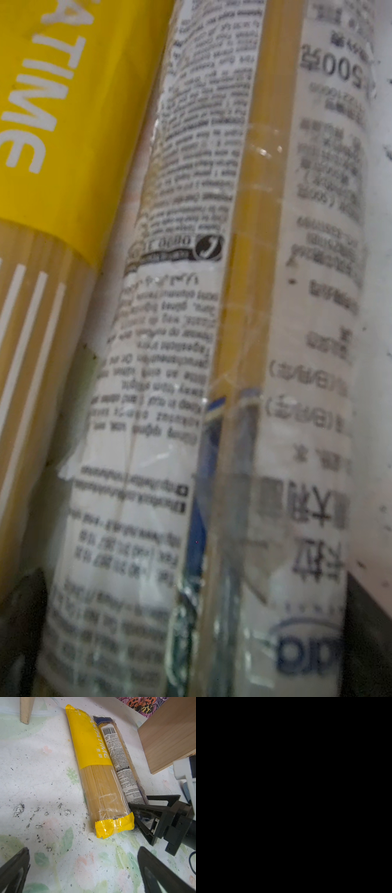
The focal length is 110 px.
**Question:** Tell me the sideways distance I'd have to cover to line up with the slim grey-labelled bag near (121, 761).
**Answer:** Right by 9 cm.

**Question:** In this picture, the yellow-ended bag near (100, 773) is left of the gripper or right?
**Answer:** Right.

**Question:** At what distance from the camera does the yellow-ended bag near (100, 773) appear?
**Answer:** 21 cm.

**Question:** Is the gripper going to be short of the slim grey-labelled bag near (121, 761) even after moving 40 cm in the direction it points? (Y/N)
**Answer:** N.

